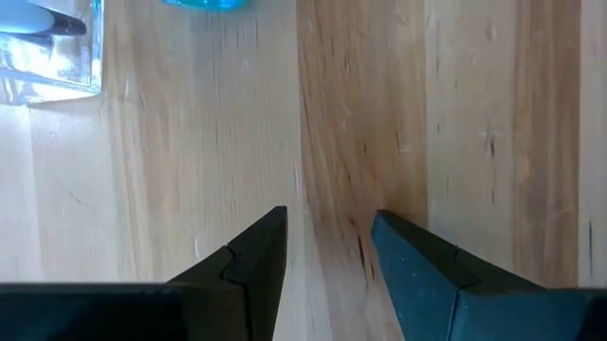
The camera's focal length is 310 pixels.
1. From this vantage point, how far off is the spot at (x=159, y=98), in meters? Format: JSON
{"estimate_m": 0.124}
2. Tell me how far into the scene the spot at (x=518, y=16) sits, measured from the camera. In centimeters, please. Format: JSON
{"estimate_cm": 9.5}
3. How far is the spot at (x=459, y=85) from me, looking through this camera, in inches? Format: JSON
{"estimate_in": 3.9}
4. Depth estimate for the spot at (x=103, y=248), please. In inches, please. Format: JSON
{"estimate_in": 5.3}
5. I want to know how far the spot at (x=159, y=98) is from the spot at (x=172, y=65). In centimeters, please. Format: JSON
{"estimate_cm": 1.4}
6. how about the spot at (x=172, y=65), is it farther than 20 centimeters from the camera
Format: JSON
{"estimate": false}
